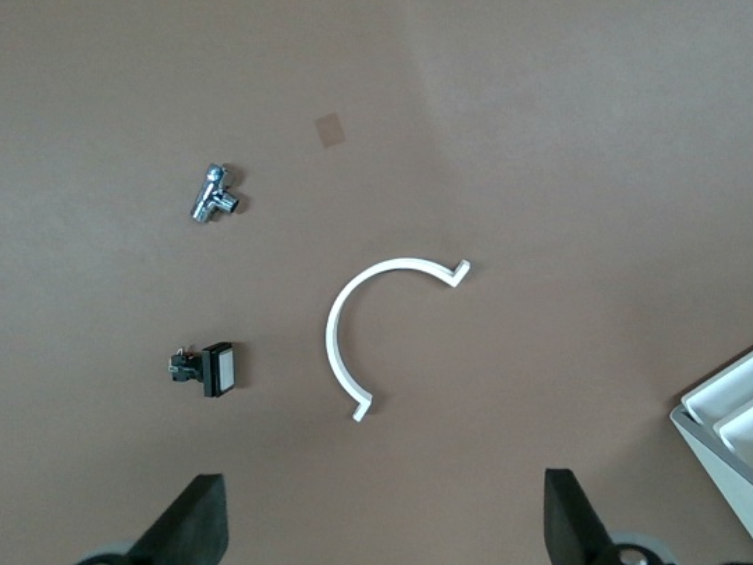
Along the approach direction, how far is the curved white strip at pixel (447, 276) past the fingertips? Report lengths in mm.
379 millimetres
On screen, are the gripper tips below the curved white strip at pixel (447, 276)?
yes
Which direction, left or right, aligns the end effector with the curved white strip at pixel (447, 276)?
right
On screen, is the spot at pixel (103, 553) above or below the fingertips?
below
